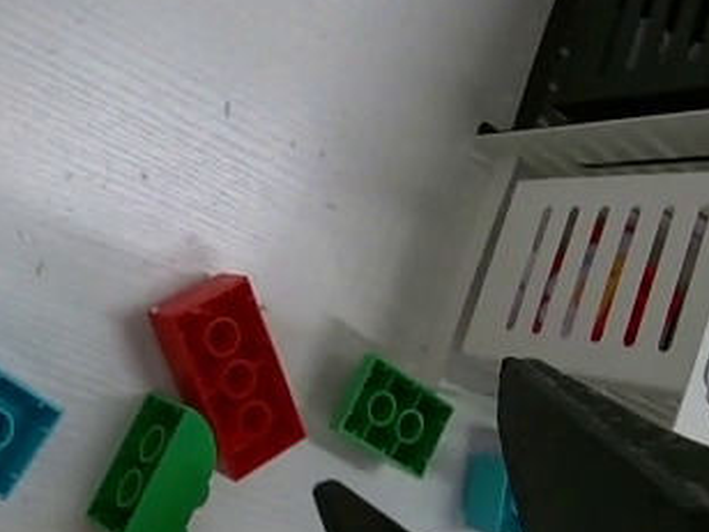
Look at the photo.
**Question:** How far do you reckon the spot at pixel (118, 337) is from the red brick at (229, 371)? A rough figure will do.
**Answer:** 4 centimetres

**Question:** the spot at pixel (63, 487) or the spot at pixel (337, 470) nearer to camera
**Answer:** the spot at pixel (63, 487)

**Question:** How far from the camera would you say the red brick at (229, 371) is? A rough figure will do.
**Answer:** 31 centimetres

**Question:** What is the depth value of the spot at pixel (700, 427)? A rough figure will do.
**Answer:** 27 centimetres

